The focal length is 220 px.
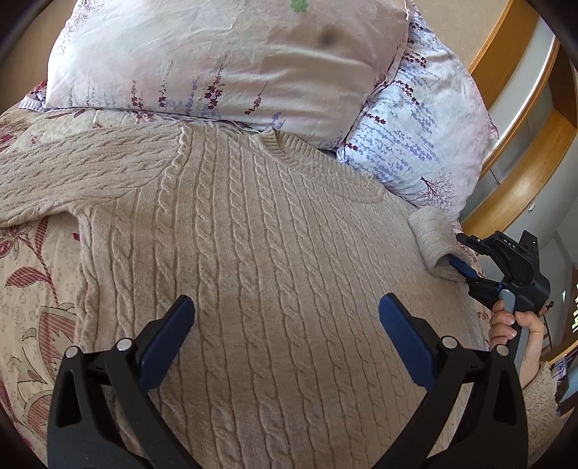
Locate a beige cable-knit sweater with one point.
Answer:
[260,259]

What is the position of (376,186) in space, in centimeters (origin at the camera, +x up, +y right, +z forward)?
(8.3, 15.0, 35.0)

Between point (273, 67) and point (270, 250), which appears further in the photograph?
point (273, 67)

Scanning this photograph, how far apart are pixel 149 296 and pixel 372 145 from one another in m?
0.360

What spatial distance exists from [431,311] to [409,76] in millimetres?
378

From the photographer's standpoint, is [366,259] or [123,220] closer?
[123,220]

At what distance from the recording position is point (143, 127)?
183mm

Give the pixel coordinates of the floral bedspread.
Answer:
[32,288]

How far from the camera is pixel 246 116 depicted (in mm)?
264

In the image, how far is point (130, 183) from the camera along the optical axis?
0.137m

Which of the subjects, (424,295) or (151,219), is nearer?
(151,219)

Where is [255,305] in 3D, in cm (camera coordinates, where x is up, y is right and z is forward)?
(-4.3, -2.0, 13.3)

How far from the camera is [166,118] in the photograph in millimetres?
227

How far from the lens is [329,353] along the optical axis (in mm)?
131

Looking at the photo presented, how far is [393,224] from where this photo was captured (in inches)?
11.79

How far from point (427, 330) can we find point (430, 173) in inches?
15.40

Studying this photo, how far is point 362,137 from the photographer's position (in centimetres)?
33.0

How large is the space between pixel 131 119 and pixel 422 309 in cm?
41.2

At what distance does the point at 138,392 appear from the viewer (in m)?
0.040
